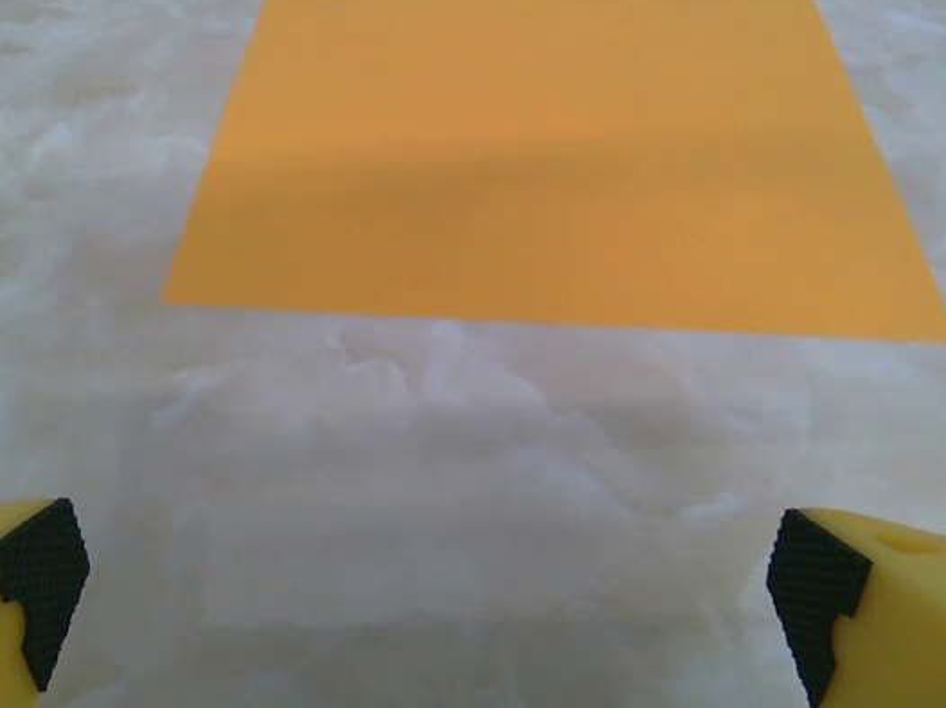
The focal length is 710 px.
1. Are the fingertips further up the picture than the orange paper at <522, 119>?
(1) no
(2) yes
1
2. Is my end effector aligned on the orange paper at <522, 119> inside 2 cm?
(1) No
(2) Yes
1
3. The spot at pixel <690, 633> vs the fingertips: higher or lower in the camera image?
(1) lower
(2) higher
1
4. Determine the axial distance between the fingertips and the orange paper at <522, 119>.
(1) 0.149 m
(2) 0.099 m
1
